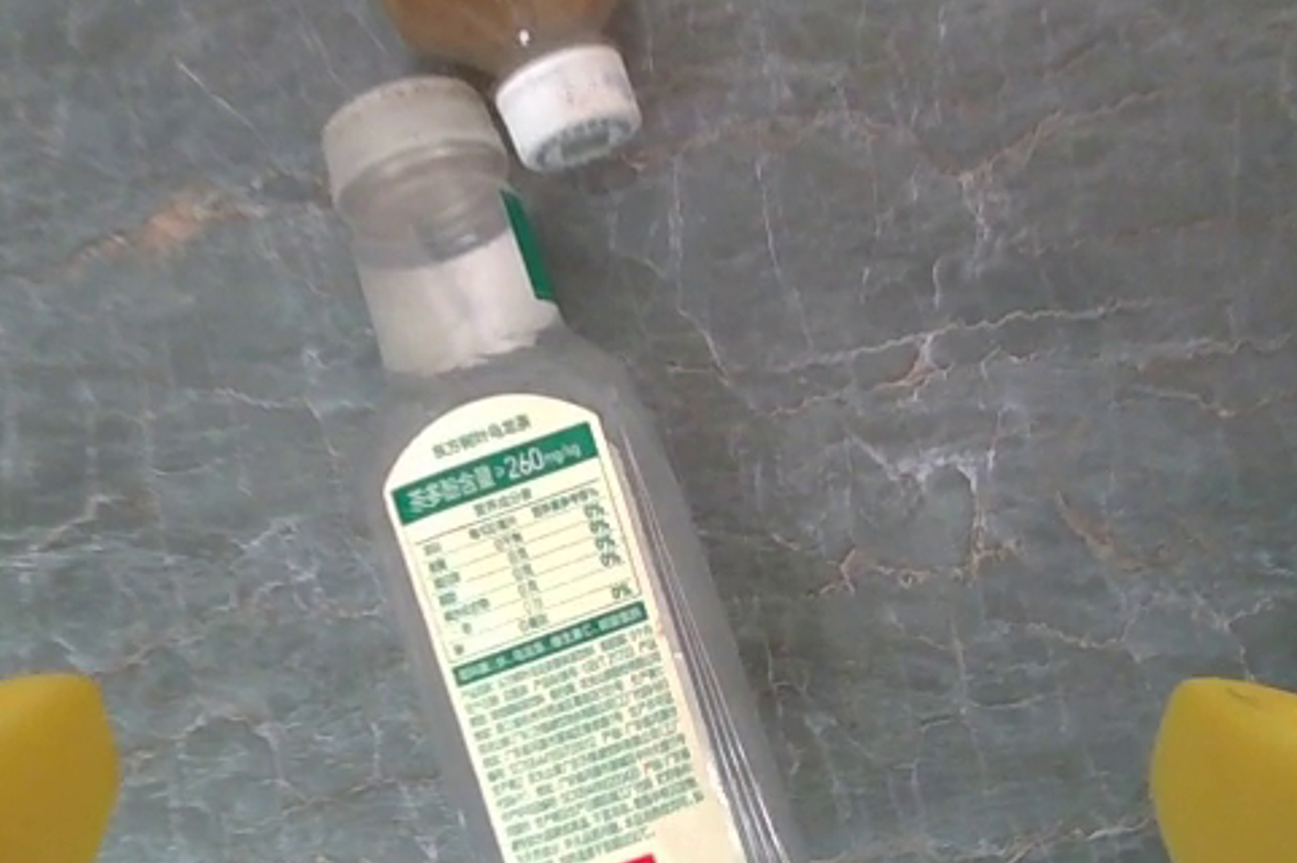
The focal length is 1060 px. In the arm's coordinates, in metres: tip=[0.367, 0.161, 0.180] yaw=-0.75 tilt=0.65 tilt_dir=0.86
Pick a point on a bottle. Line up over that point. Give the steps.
Bottle: pixel (616, 796)
Spot straight below the gripper: (653, 633)
Error right in the picture ≈ -0.007 m
Error up in the picture ≈ -0.028 m
Picture right, in the arm's axes = (cos(yaw), sin(yaw)) = (cos(-0.75), sin(-0.75)) = (0.732, -0.682)
Picture up, in the arm's axes = (-sin(yaw), cos(yaw)) = (0.682, 0.732)
Move = error right * picture right + error up * picture up = -0.007 * (0.732, -0.682) + (-0.028) * (0.682, 0.732) = (-0.024, -0.016) m
Target = tip + move = (0.367, 0.161) + (-0.024, -0.016) = (0.343, 0.145) m
Length of the move = sqrt((-0.024)^2 + (-0.016)^2) = 0.029 m
Already lined up (within 0.02 m)? 0.029 >= 0.02, so no
